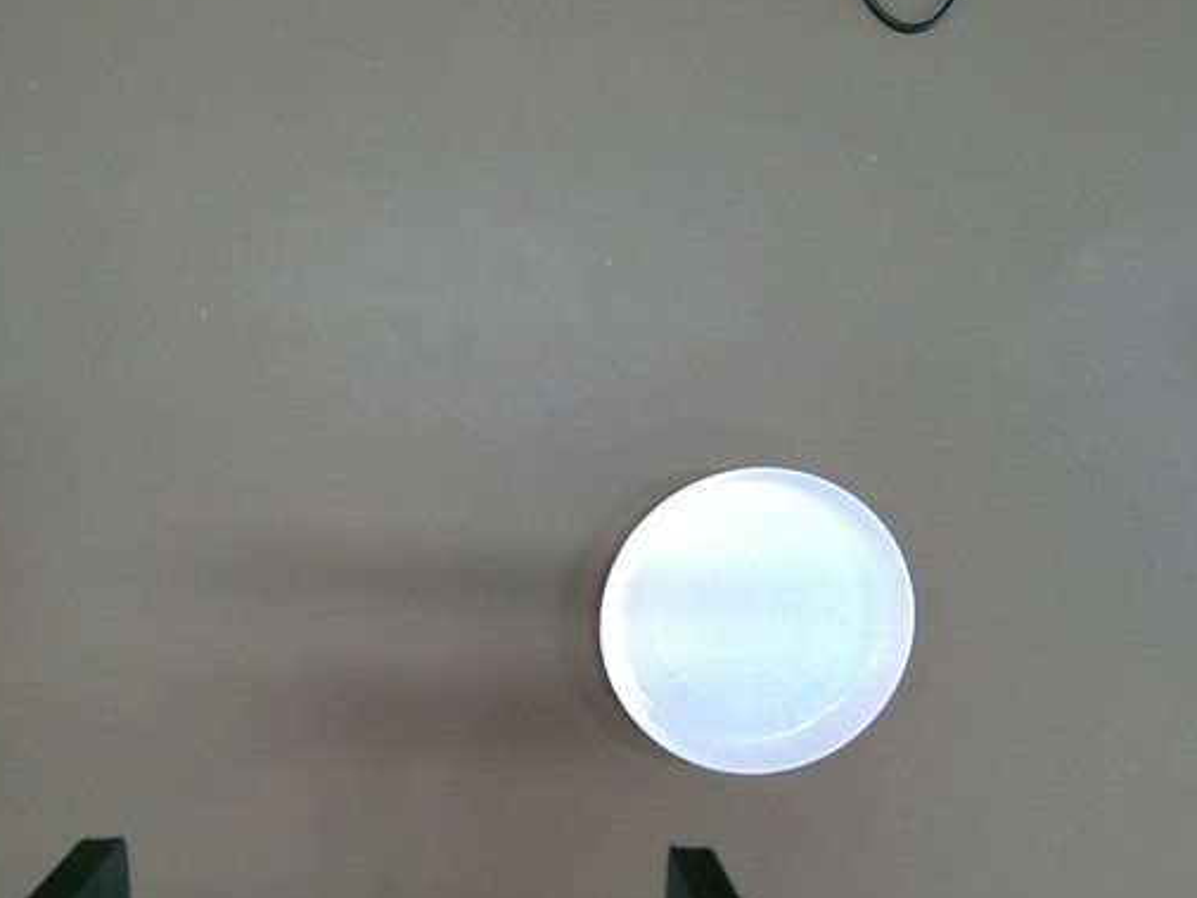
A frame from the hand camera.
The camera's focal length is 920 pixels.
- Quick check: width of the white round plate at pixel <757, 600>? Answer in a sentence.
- It's about 0.184 metres across.
